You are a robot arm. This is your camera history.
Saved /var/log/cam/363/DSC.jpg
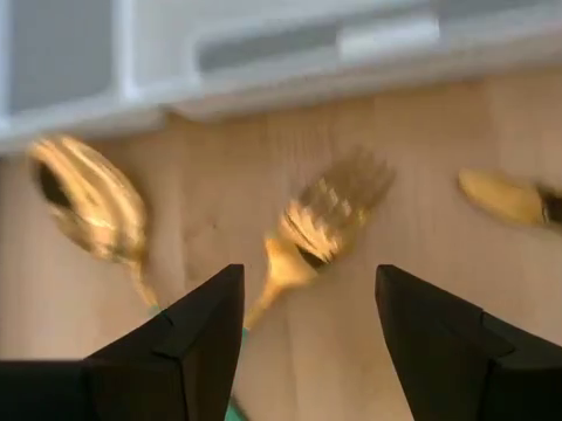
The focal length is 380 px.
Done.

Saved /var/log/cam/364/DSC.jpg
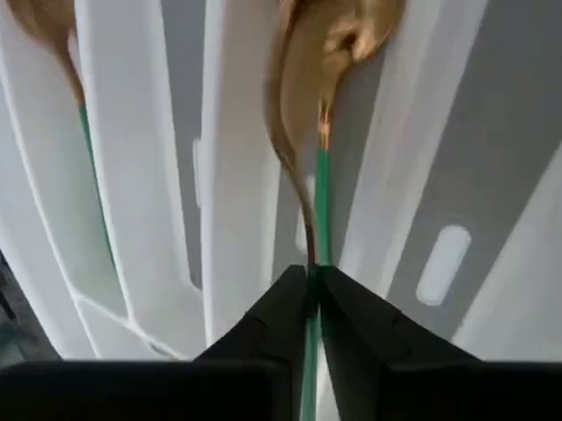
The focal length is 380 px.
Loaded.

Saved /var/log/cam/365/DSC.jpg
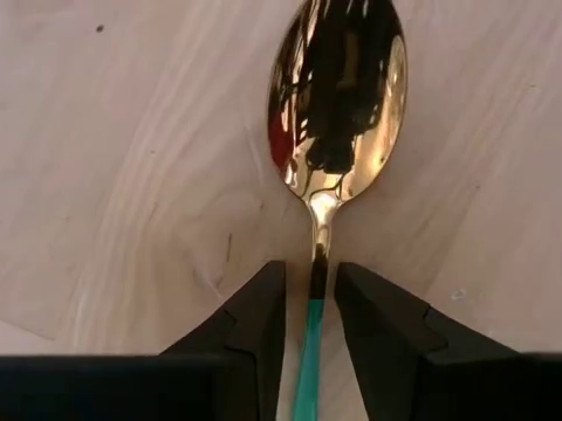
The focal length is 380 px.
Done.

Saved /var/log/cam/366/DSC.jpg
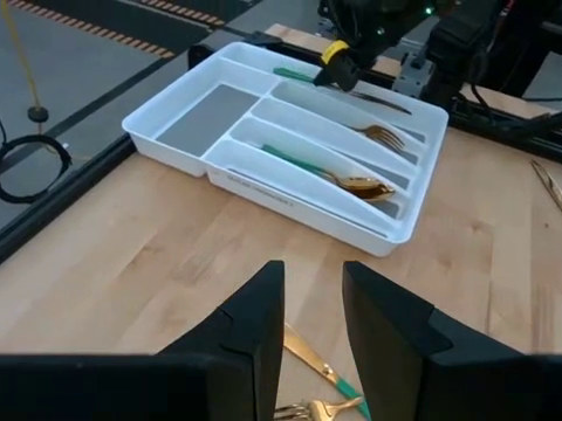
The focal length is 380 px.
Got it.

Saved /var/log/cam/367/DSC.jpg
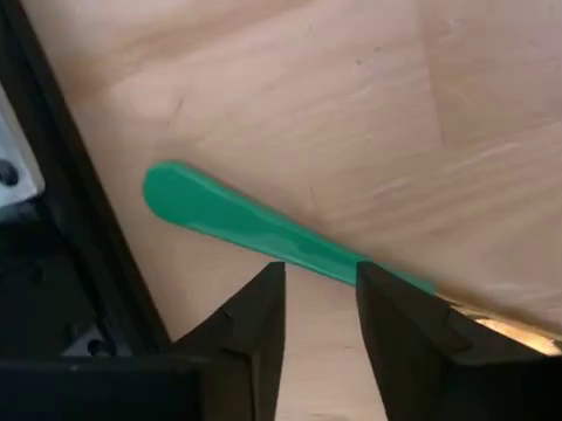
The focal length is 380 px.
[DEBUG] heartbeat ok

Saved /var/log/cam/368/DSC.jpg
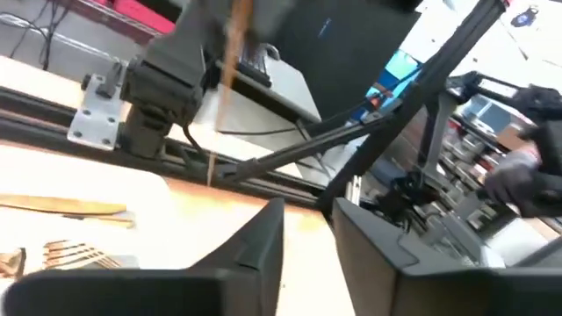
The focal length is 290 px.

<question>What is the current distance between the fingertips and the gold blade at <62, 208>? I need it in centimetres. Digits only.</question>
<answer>27.9</answer>
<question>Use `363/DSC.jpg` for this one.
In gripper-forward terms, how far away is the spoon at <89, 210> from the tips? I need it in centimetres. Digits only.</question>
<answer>6.3</answer>
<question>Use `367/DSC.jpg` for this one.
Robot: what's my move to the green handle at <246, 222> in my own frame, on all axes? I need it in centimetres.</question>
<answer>left by 2.3 / up by 0.8 / forward by 2.5</answer>
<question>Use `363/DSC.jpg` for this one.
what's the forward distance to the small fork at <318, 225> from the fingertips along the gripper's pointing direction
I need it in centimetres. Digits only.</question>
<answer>4.0</answer>
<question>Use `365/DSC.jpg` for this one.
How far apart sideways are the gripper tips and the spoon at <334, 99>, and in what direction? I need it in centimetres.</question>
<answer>right by 0.3</answer>
